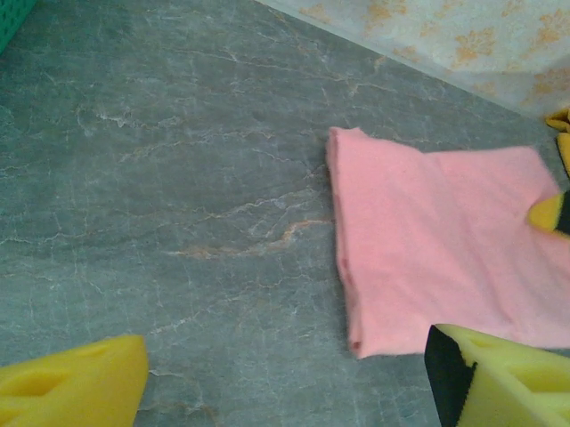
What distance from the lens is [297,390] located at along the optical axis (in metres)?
0.244

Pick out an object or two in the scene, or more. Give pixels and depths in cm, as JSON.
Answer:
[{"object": "pink shirt", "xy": [427, 259], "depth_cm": 30.7}]

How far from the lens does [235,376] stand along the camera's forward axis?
9.23 inches

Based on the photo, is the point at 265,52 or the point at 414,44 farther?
the point at 414,44

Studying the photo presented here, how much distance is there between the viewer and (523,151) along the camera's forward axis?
16.99 inches

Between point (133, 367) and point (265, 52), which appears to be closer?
point (133, 367)

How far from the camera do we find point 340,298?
28.5 centimetres

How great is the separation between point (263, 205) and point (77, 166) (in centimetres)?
14.2

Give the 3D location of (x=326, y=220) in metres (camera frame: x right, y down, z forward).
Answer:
(0.041, 0.005, 0.312)

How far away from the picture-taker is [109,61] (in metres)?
0.297

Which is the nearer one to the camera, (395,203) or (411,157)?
(395,203)

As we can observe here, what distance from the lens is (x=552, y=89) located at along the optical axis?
1.688 feet

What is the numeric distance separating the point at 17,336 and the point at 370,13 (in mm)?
484

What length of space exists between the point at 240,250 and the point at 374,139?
6.96 inches

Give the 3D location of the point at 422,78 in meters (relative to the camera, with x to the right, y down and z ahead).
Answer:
(0.186, -0.178, 0.457)

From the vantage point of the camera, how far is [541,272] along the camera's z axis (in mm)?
362

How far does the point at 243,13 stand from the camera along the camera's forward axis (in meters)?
0.383

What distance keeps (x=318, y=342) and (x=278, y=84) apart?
0.250m
